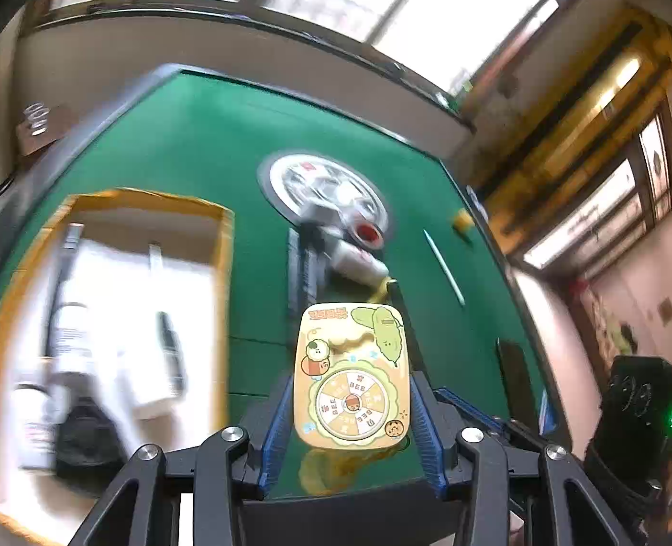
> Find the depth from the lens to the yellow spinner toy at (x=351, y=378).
Roughly 4.3 in
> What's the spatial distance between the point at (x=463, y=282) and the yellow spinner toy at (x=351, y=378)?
Roughly 17.1 in
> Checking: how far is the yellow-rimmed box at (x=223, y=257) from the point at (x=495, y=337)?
Roughly 16.9 in
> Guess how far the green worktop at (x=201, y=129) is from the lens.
Roughly 16.5 in
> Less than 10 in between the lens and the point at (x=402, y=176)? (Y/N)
N
